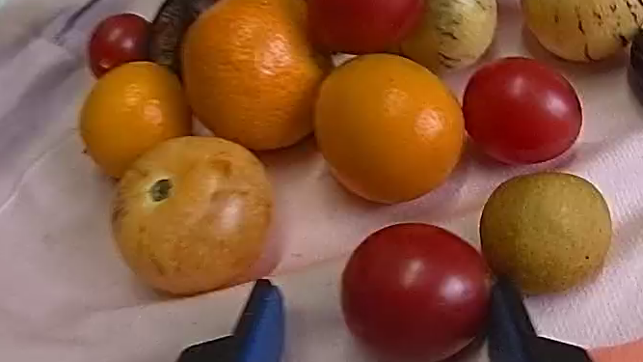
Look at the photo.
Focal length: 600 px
**Question:** To guide a person at the camera from the tan round fruit near (547, 230) to the small orange near (386, 121), do I say go right or left?
**Answer:** left

**Question:** Filling the blank in 'the small orange near (386, 121) is to the ___ of the tan round fruit near (547, 230)', which word makes it false, right or left?
**Answer:** right

**Question:** If a horizontal line sweeps up the photo from its bottom edge, which would it touch first, the small orange near (386, 121) or the tan round fruit near (547, 230)?
**Answer:** the tan round fruit

